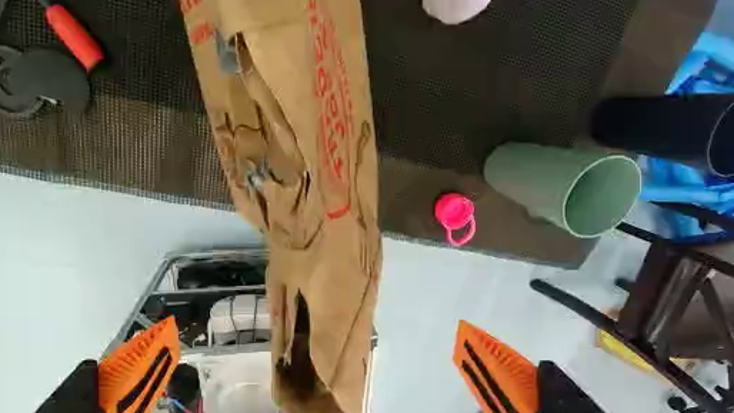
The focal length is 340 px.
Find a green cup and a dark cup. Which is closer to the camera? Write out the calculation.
Green cup: at (519, 167), depth: about 43.6 cm
Dark cup: at (706, 132), depth: about 35.9 cm
Depths: 35.9 < 43.6
Answer: dark cup
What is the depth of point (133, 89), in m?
0.401
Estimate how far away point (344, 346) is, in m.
0.235
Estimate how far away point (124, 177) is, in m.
0.443
